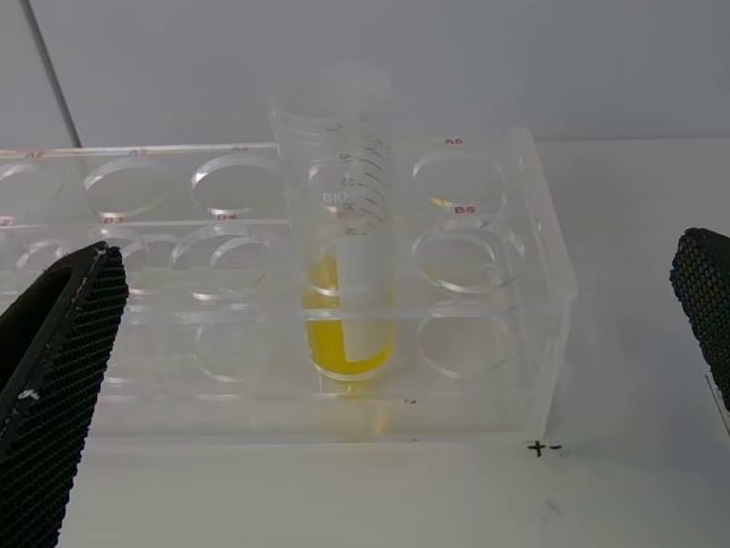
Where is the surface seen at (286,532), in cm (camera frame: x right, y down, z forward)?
(-2.5, 8.1, 22.4)

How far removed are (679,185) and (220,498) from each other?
0.25 m

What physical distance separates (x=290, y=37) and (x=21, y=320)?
0.848 feet

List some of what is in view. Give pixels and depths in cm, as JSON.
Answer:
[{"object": "yellow tube", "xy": [343, 246], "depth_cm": 20.4}]

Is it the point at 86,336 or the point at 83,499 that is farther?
the point at 83,499

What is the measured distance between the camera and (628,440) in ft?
0.81

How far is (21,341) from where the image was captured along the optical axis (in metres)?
0.10

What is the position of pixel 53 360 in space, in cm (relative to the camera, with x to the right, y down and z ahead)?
(-4.1, 1.1, 9.4)

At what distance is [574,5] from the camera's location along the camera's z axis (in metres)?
0.32

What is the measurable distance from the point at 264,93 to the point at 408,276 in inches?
6.75

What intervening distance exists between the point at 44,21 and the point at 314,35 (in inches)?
4.77

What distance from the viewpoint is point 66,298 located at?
10.4 centimetres

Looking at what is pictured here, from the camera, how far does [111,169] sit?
0.25 meters

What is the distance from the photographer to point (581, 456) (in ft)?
0.80

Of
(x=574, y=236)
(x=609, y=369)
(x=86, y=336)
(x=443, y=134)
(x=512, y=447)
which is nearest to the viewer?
(x=86, y=336)

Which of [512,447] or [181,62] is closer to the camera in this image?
[512,447]

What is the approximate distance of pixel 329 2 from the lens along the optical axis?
0.32m

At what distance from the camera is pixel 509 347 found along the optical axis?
0.25m
